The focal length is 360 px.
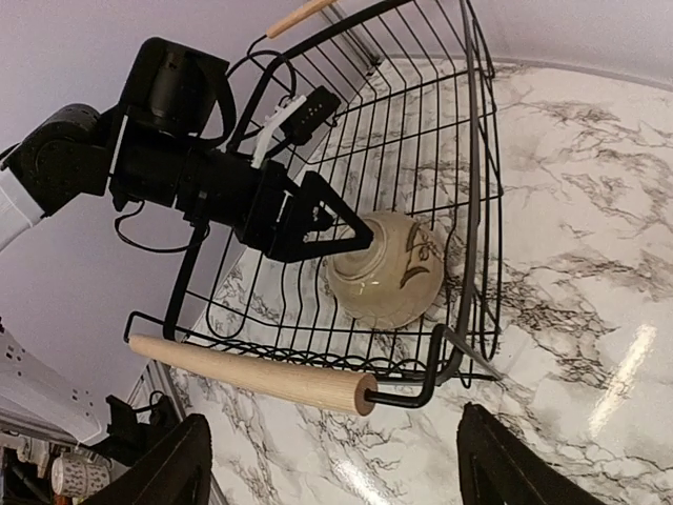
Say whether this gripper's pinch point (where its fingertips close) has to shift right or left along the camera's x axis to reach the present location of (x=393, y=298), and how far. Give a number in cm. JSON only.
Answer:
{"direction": "right", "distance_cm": 5.5}

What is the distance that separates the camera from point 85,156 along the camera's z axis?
20.6 cm

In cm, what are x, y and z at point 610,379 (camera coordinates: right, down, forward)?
(22.1, 10.1, 21.1)

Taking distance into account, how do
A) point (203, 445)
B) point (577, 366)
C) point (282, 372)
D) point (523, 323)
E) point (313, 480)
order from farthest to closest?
1. point (313, 480)
2. point (523, 323)
3. point (577, 366)
4. point (282, 372)
5. point (203, 445)

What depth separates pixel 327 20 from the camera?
593 millimetres

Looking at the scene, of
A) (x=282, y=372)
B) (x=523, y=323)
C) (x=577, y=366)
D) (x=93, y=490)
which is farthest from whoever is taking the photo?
(x=93, y=490)

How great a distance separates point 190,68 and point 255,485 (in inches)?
17.33

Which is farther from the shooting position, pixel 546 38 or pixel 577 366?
pixel 546 38

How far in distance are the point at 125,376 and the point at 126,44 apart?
0.594m

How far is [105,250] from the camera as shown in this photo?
52.2 centimetres

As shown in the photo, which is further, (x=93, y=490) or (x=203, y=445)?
(x=93, y=490)

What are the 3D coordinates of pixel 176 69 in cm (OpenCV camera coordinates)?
(-10.5, -12.5, 21.5)

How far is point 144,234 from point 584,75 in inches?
26.91

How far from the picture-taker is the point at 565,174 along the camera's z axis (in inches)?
12.11

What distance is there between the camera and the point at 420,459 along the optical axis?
0.281 m

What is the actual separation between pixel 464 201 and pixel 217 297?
1.404ft

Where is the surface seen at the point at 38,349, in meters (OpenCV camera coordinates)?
(-0.518, 0.178, 0.489)

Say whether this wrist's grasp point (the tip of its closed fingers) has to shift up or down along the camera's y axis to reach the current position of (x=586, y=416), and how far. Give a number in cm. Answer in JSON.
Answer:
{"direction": "down", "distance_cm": 7.7}

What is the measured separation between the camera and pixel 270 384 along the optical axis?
0.163 m

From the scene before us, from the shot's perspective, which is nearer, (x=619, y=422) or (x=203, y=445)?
(x=203, y=445)

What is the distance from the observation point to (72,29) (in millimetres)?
369

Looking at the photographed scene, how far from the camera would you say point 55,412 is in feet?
1.069

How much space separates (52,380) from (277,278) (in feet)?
1.116

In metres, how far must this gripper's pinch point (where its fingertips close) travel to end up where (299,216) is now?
0.177

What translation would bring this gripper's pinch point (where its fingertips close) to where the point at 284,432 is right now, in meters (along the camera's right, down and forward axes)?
(-0.052, 0.161, 0.292)

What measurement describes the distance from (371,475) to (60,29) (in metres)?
0.689

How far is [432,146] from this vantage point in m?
0.438
